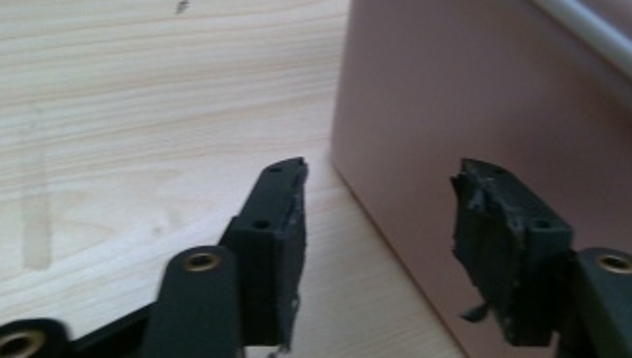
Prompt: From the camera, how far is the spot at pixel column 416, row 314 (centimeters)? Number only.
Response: 16.9

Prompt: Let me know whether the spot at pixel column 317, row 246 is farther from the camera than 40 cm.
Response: nope

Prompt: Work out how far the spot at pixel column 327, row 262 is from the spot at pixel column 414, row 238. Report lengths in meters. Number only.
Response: 0.039

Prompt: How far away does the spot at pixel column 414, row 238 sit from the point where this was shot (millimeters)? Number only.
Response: 165

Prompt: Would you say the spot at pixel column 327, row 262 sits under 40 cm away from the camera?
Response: yep

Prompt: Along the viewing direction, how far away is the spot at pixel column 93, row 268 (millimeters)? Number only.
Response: 171

